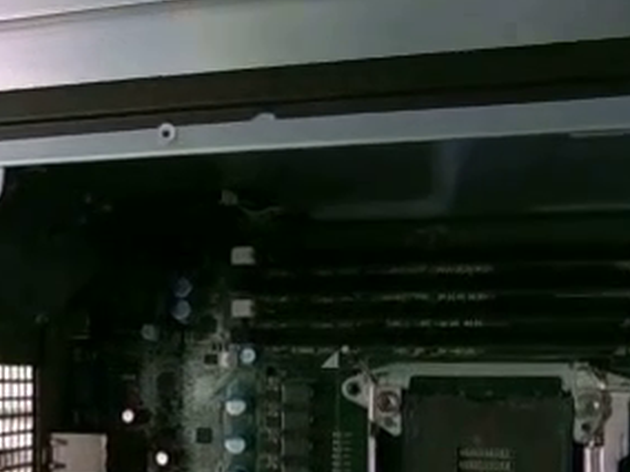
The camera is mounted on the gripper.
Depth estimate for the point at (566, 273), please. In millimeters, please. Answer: Around 324 mm.
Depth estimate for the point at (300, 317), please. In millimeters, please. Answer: Around 331 mm.
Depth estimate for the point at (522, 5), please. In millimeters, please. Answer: Around 360 mm.
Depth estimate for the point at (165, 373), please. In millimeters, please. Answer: Around 336 mm.
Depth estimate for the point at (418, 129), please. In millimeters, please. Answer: Around 193 mm.
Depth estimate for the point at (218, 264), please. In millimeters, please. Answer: Around 337 mm.
